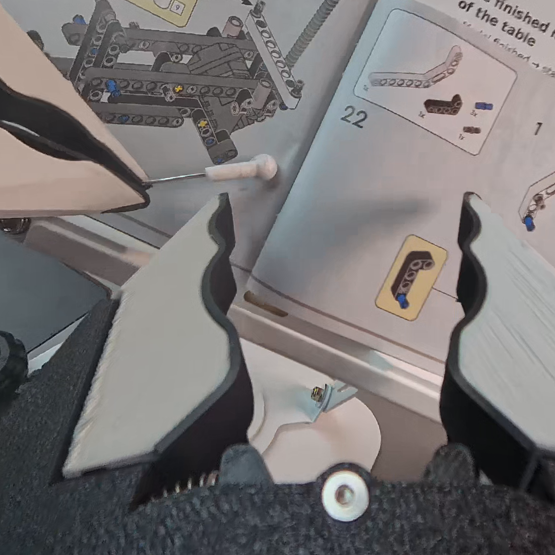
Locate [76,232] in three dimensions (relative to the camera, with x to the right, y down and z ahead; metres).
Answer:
(-0.072, -0.019, 0.169)

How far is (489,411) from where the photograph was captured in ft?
0.21

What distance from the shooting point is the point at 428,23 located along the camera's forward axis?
0.14 meters

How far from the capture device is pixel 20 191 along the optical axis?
0.12 metres

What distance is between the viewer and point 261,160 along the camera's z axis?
15.8cm

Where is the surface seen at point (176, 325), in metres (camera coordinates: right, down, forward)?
(-0.019, 0.009, 0.088)

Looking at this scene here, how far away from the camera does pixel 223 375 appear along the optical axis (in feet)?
0.25

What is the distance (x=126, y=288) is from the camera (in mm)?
99

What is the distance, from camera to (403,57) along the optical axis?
0.459 ft

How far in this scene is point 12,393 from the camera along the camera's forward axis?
0.27 meters

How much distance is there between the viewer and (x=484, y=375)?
0.224 feet

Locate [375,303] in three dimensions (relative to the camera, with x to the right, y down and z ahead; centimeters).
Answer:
(4.1, 0.9, 15.7)
